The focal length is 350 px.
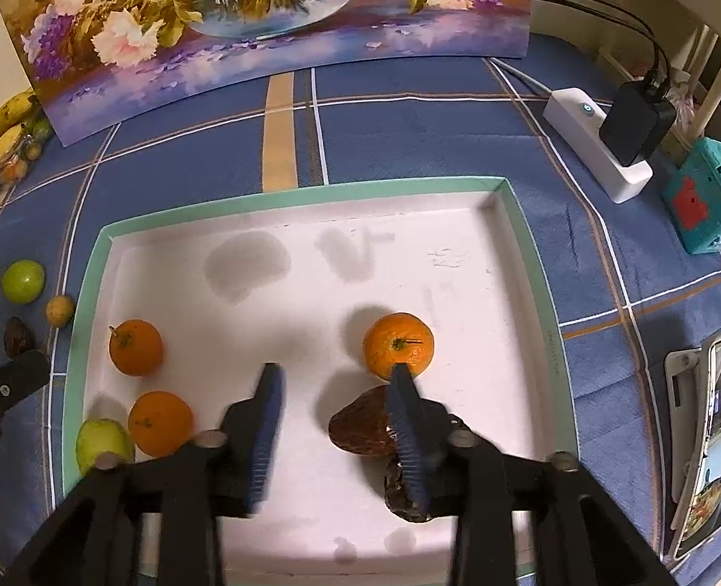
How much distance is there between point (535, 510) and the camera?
6.2 centimetres

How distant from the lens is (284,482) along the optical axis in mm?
169

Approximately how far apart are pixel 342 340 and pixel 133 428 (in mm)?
130

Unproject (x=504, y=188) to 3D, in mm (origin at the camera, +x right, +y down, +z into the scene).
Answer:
(93, -66, 207)

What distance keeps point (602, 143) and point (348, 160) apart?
21.7cm

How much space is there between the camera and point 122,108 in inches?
11.63

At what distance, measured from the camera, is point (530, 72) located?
0.305 m

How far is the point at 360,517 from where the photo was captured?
0.526ft

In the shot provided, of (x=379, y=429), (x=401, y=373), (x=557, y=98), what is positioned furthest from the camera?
(x=557, y=98)

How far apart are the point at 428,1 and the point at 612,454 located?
16.19 inches

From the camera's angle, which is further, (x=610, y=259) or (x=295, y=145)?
(x=295, y=145)

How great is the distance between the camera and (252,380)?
191 mm

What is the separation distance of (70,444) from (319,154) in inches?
10.63

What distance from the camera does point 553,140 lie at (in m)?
0.261

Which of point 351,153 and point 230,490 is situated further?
point 351,153

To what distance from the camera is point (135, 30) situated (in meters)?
0.228

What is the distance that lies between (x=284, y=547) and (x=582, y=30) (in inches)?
26.48

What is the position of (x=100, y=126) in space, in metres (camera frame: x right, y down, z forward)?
(-0.307, -0.199, 0.303)

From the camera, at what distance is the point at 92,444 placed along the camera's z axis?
143 mm

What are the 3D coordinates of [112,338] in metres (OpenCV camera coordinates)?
(-0.146, 0.028, 0.171)

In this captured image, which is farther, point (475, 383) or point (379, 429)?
point (475, 383)

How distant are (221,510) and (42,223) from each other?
0.377 metres

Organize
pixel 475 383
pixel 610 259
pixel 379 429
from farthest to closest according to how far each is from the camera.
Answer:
pixel 610 259 → pixel 475 383 → pixel 379 429
